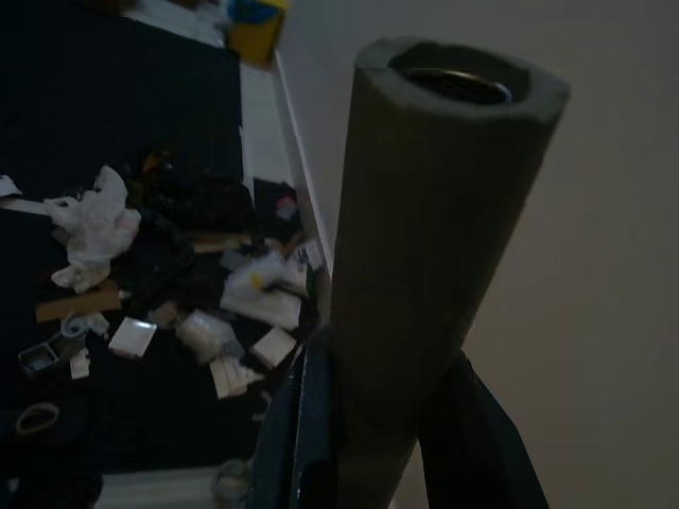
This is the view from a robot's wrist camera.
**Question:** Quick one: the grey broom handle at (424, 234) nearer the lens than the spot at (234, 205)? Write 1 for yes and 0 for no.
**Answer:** 1

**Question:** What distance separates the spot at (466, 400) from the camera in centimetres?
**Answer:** 7.5

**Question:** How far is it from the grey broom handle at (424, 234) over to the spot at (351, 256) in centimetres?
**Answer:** 1.2

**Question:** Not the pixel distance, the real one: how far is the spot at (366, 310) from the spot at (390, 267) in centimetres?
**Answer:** 0.9

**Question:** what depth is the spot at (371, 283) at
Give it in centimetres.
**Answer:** 6.4

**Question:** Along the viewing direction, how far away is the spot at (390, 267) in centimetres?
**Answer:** 6.2

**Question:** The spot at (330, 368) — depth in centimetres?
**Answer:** 7.9

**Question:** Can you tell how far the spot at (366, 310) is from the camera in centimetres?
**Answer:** 6.7

